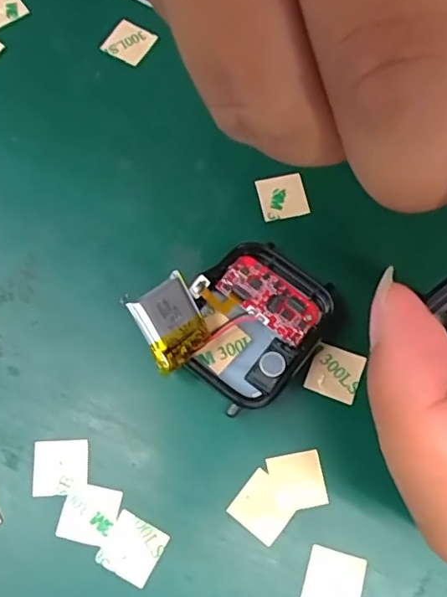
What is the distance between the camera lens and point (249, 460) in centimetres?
15.3

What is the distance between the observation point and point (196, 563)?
0.145 metres

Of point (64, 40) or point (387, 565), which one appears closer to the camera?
point (387, 565)

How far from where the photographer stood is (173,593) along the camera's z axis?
0.142 m

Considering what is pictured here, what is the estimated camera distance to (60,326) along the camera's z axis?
16.7 cm

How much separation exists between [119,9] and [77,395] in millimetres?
140

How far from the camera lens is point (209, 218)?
0.178 meters

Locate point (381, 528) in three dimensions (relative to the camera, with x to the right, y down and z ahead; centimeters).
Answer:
(4.4, 6.4, 14.6)

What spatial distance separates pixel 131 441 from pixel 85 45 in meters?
0.139

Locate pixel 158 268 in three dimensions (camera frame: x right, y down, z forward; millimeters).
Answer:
(-21, -10, 173)

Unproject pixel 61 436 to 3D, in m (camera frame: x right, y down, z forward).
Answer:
(-0.047, 0.040, 0.156)

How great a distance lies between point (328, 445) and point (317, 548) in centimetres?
2.8

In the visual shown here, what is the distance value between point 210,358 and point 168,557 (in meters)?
0.056

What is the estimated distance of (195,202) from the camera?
18.1 centimetres

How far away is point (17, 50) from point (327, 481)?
18.1cm

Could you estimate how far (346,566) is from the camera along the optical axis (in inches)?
5.67

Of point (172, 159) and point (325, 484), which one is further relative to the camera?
point (172, 159)

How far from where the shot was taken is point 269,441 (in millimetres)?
155

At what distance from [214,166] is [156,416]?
85mm

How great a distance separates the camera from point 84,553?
0.145 metres

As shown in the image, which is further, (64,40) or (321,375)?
(64,40)
